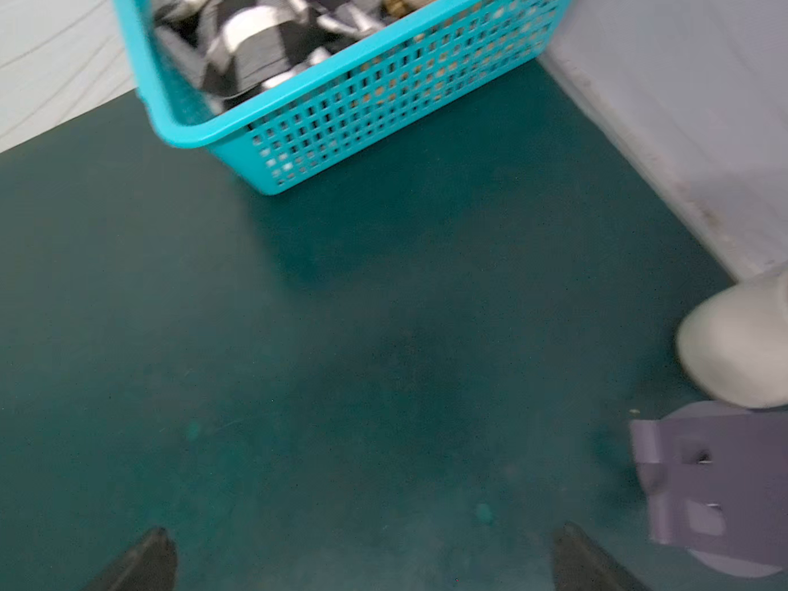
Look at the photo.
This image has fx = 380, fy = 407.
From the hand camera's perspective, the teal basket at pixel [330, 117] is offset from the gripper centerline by 9 centimetres up.
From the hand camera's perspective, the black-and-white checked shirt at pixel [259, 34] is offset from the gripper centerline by 14 centimetres up.
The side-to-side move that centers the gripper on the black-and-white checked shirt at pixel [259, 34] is 6 centimetres to the left.
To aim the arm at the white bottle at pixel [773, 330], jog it 21 centimetres to the right and 0 centimetres up.
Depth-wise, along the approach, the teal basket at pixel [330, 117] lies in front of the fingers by 27 centimetres.
